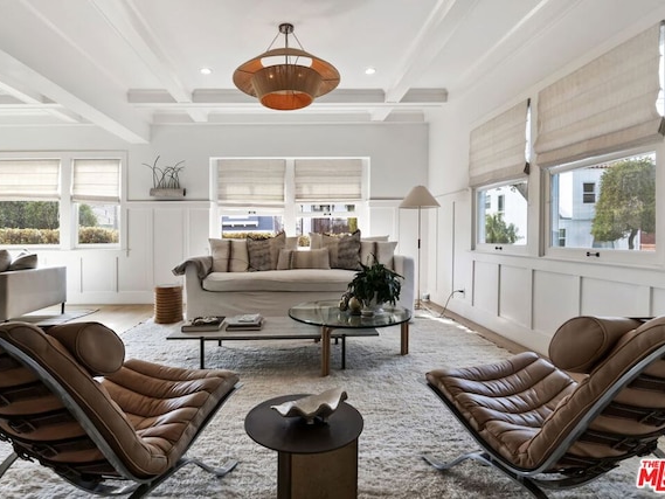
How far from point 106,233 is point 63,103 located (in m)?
2.17

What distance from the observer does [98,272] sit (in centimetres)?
517

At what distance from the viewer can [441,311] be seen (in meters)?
4.76

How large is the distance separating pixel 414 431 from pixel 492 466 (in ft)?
1.44

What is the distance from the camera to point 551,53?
3038 millimetres

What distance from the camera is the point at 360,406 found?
2.15 m

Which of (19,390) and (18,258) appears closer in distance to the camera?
(19,390)

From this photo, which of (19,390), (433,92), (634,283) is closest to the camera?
(19,390)

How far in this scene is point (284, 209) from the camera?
5566 millimetres

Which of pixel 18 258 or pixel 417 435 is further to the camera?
pixel 18 258

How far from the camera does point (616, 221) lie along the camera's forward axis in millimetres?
2523

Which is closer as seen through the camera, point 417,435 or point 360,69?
point 417,435

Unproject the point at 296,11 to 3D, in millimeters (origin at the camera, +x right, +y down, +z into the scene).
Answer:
(-283, -1834, 2847)

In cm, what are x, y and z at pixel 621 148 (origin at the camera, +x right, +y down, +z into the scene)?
(181, -63, 240)

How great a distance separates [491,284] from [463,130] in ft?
6.17

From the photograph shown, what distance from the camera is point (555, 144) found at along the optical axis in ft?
9.62

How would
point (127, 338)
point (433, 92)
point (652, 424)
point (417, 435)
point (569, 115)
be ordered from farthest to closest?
point (433, 92), point (127, 338), point (569, 115), point (417, 435), point (652, 424)

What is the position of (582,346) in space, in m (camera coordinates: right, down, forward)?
(0.72, 0.28, 1.10)

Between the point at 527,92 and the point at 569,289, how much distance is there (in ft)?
5.70

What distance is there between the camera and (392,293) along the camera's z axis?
2778 millimetres

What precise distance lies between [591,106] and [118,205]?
5548 millimetres

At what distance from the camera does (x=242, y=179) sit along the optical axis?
18.0ft

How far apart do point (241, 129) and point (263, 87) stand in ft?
9.31
